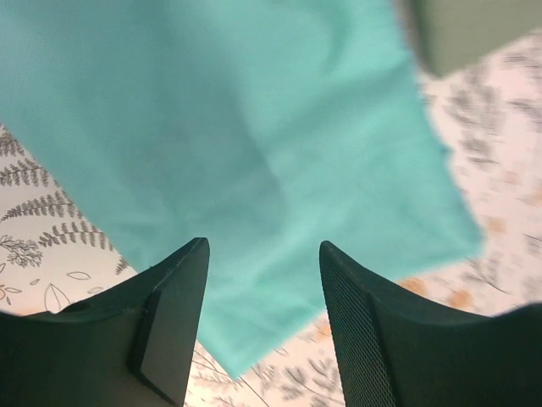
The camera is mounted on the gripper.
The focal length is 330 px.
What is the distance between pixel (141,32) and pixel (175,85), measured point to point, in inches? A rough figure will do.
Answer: 1
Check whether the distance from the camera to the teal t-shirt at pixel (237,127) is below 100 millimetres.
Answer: No.
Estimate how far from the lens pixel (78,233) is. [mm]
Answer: 192
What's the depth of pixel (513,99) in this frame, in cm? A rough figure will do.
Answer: 23
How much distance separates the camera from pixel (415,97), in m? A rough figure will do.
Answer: 0.19
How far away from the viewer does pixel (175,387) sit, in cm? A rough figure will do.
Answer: 10
